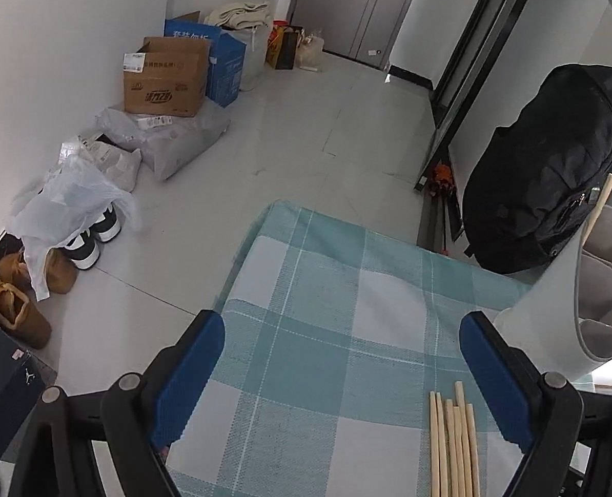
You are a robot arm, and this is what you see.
How far into the scene is the spot at pixel <494, 337>, counting from the camera?
A. 0.7 inches B. 1.5 inches C. 0.3 inches D. 3.3 inches
Answer: D.
How far into the scene is the spot at pixel <402, 85>, counting from the camera?
A. 169.4 inches B. 77.3 inches C. 16.1 inches D. 35.3 inches
Answer: B.
How far into the scene is the spot at pixel <522, 397>, counting from the camera?
A. 2.4 inches B. 1.5 inches C. 0.6 inches D. 1.0 inches
Answer: A.
How far into the scene is the spot at pixel <379, 308>, counting from the camera?
A. 11.0 inches B. 21.1 inches
Answer: A.
How far into the scene is the spot at pixel <459, 152>, counting from the camera?
A. 24.2 inches B. 87.8 inches C. 46.1 inches D. 167.0 inches
Answer: C.
How far into the scene is the spot at pixel <293, 16>, counting from the camera?
A. 136.4 inches B. 77.0 inches C. 241.7 inches
Answer: B.
Estimate how far the spot at pixel <459, 152> lies from the spot at pixel <357, 241> in the physical scene.
A. 94.0 inches B. 43.3 inches C. 204.0 inches D. 442.7 inches
Answer: B.
How far away does the spot at pixel <357, 241> sit from the point where this was shot?
A. 8.3 inches B. 12.8 inches C. 5.3 inches D. 3.4 inches
Answer: B.
